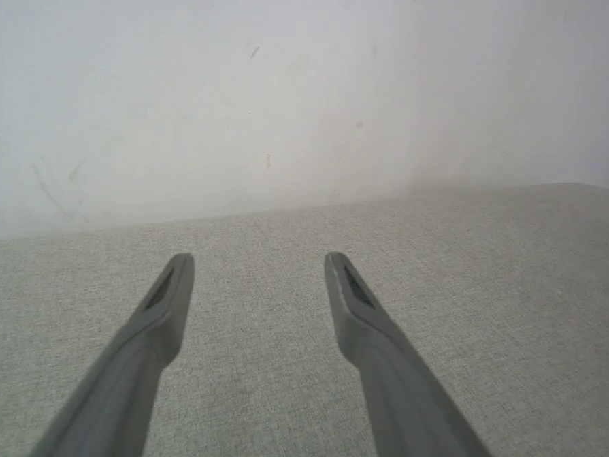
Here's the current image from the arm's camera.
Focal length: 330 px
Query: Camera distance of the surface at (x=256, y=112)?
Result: ~39.0 centimeters
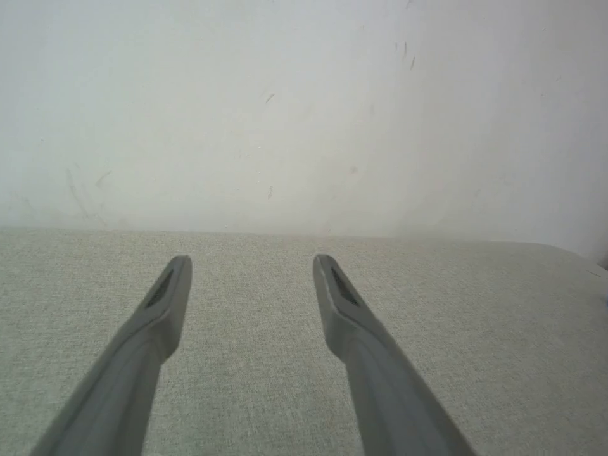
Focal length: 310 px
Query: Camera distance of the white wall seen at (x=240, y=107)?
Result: ~38.0 centimeters
